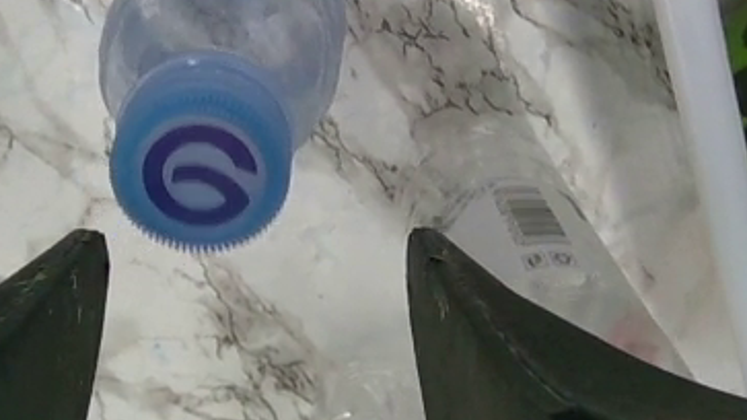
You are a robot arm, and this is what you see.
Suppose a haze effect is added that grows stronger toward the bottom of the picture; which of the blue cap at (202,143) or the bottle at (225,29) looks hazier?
the blue cap
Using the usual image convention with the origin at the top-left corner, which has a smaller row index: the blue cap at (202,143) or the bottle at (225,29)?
the bottle
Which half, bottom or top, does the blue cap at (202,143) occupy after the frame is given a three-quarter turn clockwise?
bottom
